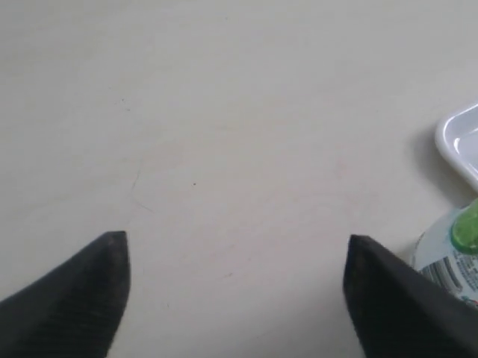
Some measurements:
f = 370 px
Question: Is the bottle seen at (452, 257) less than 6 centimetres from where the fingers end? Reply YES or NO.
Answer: NO

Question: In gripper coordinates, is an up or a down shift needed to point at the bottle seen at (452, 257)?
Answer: down

